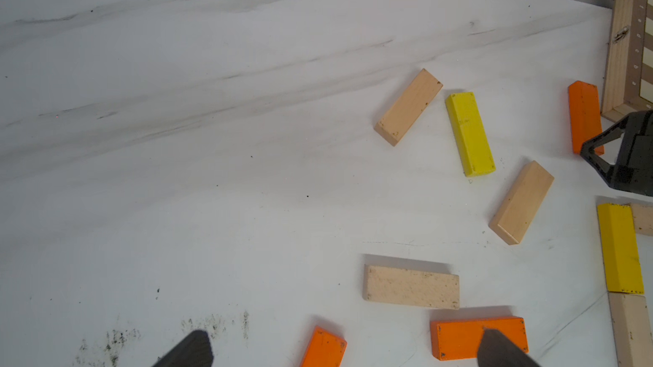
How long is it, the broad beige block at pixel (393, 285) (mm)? approximately 89 mm
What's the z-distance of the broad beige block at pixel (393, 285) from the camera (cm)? approximately 25 cm
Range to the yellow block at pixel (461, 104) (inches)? approximately 12 in
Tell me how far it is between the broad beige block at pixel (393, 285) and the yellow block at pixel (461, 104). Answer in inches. approximately 8 in
